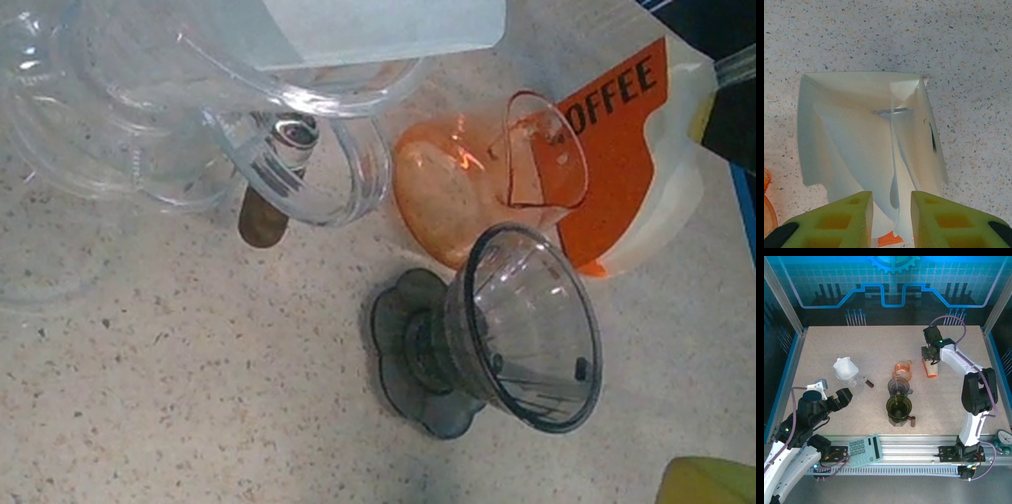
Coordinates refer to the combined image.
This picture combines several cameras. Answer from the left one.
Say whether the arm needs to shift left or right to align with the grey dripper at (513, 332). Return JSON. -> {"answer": "right"}
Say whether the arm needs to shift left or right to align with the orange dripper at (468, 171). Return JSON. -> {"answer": "right"}
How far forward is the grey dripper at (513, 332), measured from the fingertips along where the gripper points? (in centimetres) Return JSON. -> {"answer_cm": 26.3}
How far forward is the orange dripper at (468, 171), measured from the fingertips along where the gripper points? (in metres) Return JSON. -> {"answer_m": 0.393}
